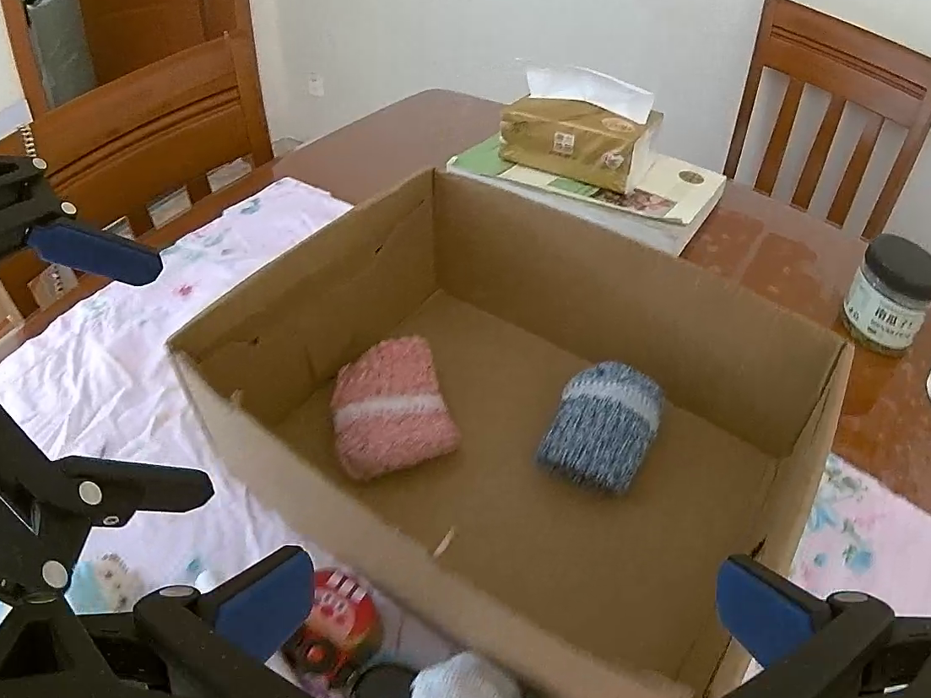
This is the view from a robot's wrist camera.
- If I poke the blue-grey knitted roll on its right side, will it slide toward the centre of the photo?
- yes
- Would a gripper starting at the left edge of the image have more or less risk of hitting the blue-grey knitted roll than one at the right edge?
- less
